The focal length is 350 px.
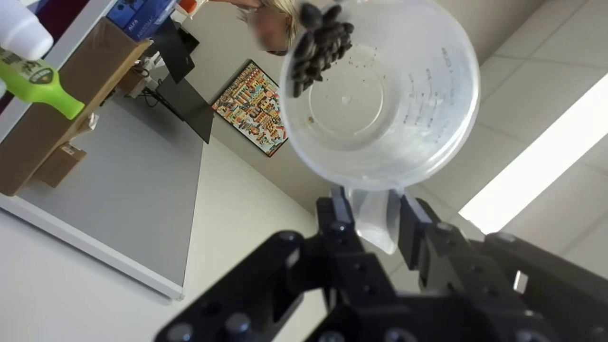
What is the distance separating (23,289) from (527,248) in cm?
101.1

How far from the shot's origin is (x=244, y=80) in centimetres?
329.8

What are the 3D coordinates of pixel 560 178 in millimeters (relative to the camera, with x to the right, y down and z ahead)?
(1588, 49, 2159)

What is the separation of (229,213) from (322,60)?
1991 mm

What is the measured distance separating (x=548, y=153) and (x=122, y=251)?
2.537 meters

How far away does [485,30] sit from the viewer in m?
3.106

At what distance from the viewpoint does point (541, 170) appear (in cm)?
229.0

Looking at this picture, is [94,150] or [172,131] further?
[172,131]

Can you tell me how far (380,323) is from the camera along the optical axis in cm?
7.6

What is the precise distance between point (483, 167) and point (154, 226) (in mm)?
2401

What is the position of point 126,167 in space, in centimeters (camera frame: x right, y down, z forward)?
(-78.1, -1.6, 153.2)

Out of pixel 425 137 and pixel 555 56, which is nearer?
pixel 425 137

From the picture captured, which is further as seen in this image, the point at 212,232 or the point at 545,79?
the point at 545,79

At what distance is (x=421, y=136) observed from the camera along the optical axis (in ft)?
0.548

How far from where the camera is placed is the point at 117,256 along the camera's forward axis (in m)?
1.065

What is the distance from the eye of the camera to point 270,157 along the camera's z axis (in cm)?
362.1

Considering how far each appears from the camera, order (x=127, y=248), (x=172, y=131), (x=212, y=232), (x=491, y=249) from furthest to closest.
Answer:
(x=172, y=131), (x=212, y=232), (x=127, y=248), (x=491, y=249)

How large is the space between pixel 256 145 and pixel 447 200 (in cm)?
186.0

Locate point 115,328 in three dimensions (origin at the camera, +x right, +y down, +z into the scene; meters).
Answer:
(-0.493, 0.414, 0.913)

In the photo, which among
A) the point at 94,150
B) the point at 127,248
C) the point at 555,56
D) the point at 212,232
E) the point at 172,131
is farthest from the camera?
the point at 555,56

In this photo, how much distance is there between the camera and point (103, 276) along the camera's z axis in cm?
101.2

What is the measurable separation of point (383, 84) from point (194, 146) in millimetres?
2482

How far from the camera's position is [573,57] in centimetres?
259.2
